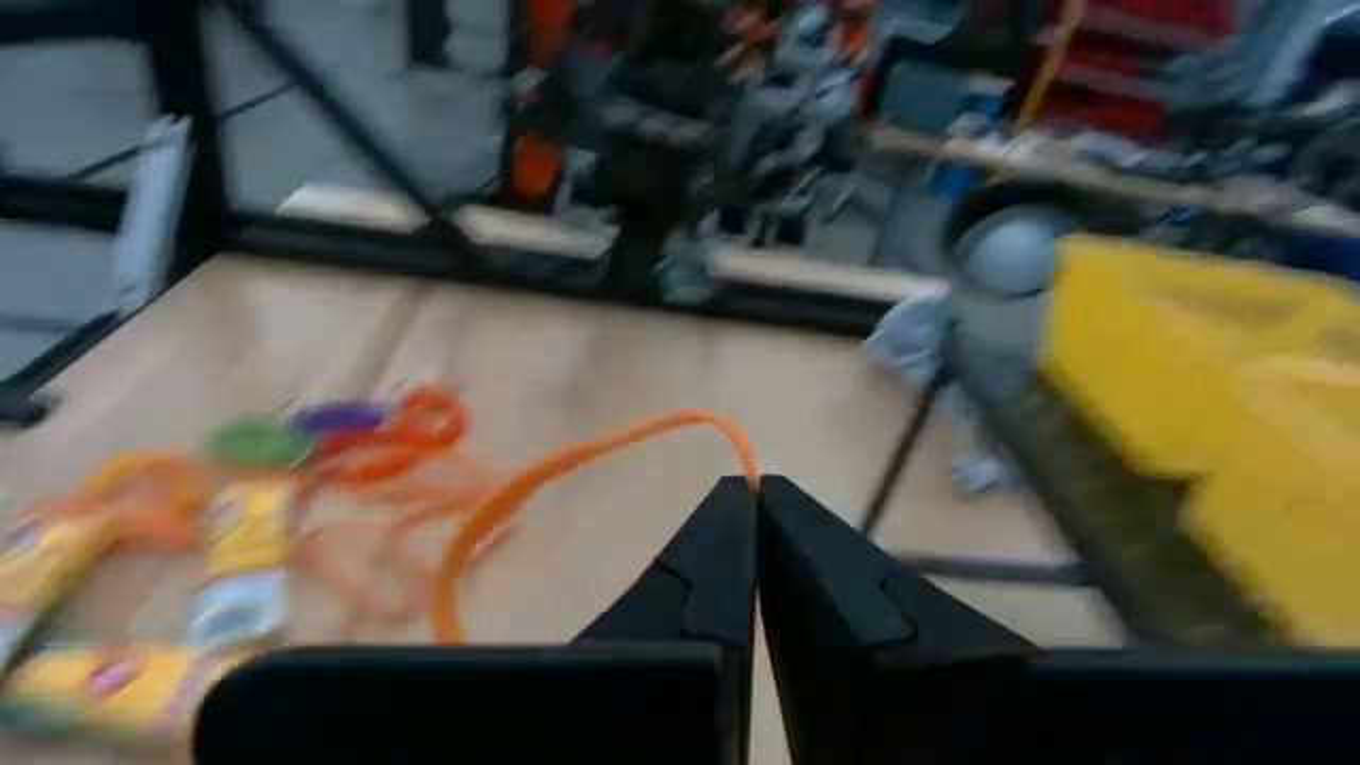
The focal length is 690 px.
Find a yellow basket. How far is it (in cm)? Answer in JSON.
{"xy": [1271, 511], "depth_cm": 20.7}
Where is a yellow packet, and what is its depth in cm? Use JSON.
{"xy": [243, 596], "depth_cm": 29.8}
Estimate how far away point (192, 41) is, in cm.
49.8
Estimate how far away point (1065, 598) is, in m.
0.422
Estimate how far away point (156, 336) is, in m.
0.474
